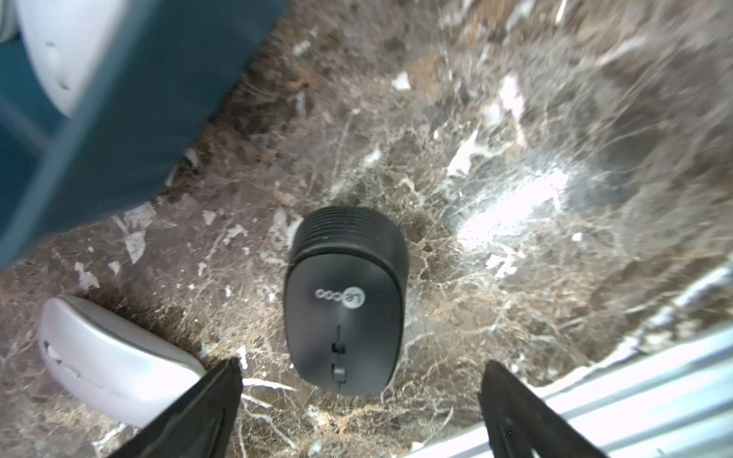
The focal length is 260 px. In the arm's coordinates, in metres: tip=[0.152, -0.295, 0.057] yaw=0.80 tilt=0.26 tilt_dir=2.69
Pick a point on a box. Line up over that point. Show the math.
Box: at (131, 99)
Going straight down, the gripper lands at: (362, 340)
Gap right in the picture ~ -0.062 m
Gap up in the picture ~ 0.089 m
Picture right, in the arm's axes = (cos(yaw), sin(yaw)) = (cos(0.80), sin(0.80)) = (0.697, 0.717)
Picture up, in the arm's axes = (-sin(yaw), cos(yaw)) = (-0.717, 0.697)
Move = gap right * picture right + gap up * picture up = -0.062 * (0.697, 0.717) + 0.089 * (-0.717, 0.697) = (-0.107, 0.018) m
New position = tip + move = (0.152, -0.295) + (-0.107, 0.018) = (0.045, -0.277) m
Distance to move = sqrt((-0.107)**2 + 0.018**2) = 0.109 m
Lined up already (within 0.02 m)? 0.109 >= 0.02, so no
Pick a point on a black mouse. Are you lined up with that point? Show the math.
Black mouse: at (344, 302)
Going straight down, the gripper lands at: (362, 340)
Gap right in the picture ~ -0.007 m
Gap up in the picture ~ 0.018 m
Picture right, in the arm's axes = (cos(yaw), sin(yaw)) = (cos(0.80), sin(0.80)) = (0.697, 0.717)
Picture up, in the arm's axes = (-sin(yaw), cos(yaw)) = (-0.717, 0.697)
Move = gap right * picture right + gap up * picture up = -0.007 * (0.697, 0.717) + 0.018 * (-0.717, 0.697) = (-0.018, 0.008) m
New position = tip + move = (0.152, -0.295) + (-0.018, 0.008) = (0.134, -0.287) m
Distance to move = sqrt((-0.018)**2 + 0.008**2) = 0.01970 m
Lined up (within 0.02 m)? 0.01970 < 0.02, so yes
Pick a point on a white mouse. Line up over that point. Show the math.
White mouse: at (115, 357)
Going straight down, the gripper lands at: (362, 340)
Gap right in the picture ~ -0.139 m
Gap up in the picture ~ -0.025 m
Picture right, in the arm's axes = (cos(yaw), sin(yaw)) = (cos(0.80), sin(0.80)) = (0.697, 0.717)
Picture up, in the arm's axes = (-sin(yaw), cos(yaw)) = (-0.717, 0.697)
Move = gap right * picture right + gap up * picture up = -0.139 * (0.697, 0.717) + (-0.025) * (-0.717, 0.697) = (-0.079, -0.117) m
New position = tip + move = (0.152, -0.295) + (-0.079, -0.117) = (0.073, -0.412) m
Distance to move = sqrt((-0.079)**2 + (-0.117)**2) = 0.141 m
Lined up already (within 0.02 m)? 0.141 >= 0.02, so no
